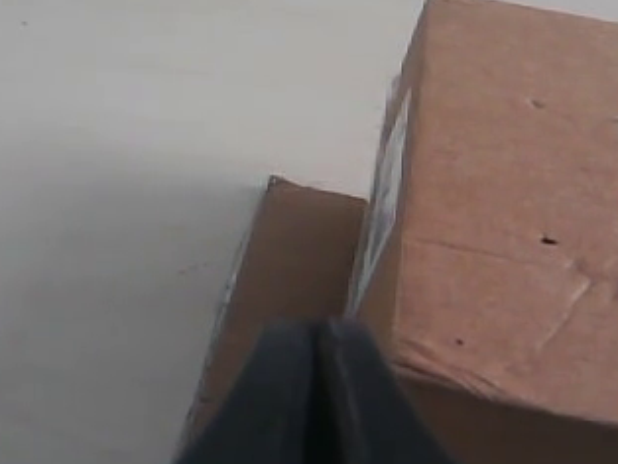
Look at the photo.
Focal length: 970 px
Work out how far pixel 550,347 is from the camera's viewpoint. 227 mm.
Depth of pixel 575,207 from the viewer? 268 mm.
Distance, pixel 577,101 to pixel 613,421? 129 mm.
Less than 200 mm from the camera: is that where pixel 577,101 is? No.
How distant is pixel 355,352 from pixel 550,347? 130 mm.
Find the distance between pixel 613,421 and the camera. 213 mm.
Guess how far pixel 386,321 is from the lens. 234 mm.
Taking depth into account, what's the distance between pixel 575,207 and pixel 162,154? 223 mm.
